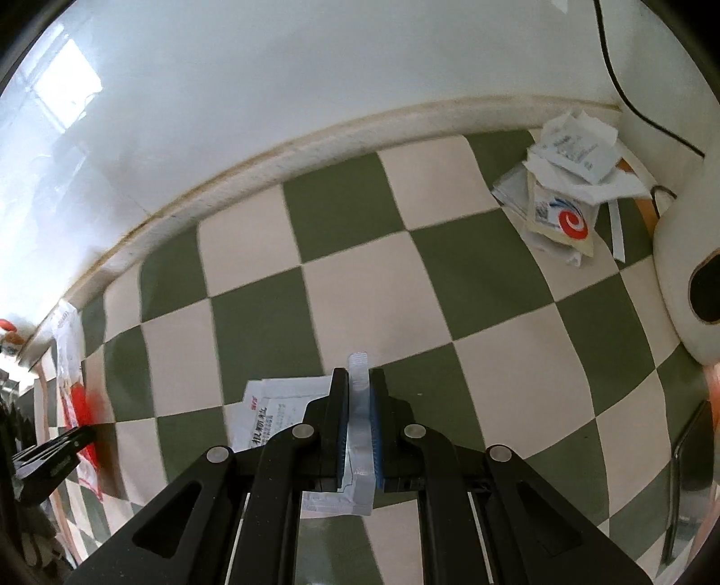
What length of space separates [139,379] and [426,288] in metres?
0.263

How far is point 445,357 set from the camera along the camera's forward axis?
16.4 centimetres

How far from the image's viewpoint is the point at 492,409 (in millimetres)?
147

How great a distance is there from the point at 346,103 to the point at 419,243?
0.139 meters

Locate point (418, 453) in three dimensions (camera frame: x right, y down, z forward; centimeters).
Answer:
(1.7, 4.1, 6.9)

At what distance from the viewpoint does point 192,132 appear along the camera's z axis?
0.167m

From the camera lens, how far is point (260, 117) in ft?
0.594

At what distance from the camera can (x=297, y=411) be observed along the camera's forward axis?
5.84 inches

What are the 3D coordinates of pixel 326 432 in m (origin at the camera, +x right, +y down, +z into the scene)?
(-0.010, 0.039, 0.078)

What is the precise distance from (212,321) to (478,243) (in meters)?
0.212

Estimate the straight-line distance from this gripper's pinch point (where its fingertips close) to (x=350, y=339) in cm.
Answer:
5.1

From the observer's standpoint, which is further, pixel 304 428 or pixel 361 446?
pixel 361 446

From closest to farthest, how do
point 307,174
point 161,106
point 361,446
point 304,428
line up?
1. point 304,428
2. point 361,446
3. point 161,106
4. point 307,174

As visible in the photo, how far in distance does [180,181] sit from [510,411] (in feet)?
1.061

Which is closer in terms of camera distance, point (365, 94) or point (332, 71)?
point (332, 71)

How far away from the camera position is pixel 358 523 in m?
0.132

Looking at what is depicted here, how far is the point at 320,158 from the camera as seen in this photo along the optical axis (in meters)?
0.233

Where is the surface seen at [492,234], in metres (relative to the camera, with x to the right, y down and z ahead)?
(0.100, -0.053, 0.187)

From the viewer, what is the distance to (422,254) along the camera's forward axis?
191mm

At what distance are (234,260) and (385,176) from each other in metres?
0.147

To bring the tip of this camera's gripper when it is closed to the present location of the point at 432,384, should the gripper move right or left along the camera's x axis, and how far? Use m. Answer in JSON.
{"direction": "right", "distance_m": 0.044}

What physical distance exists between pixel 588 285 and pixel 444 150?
0.569 feet

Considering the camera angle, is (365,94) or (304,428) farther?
(365,94)

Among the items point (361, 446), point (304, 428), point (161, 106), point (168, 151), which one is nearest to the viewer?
point (304, 428)

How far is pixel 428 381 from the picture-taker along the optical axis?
0.161 metres

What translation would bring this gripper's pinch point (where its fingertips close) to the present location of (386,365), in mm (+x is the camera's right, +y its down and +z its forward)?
(16, 0, 40)

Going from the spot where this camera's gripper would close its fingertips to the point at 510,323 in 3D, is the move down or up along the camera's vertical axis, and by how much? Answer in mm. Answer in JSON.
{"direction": "up", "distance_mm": 25}
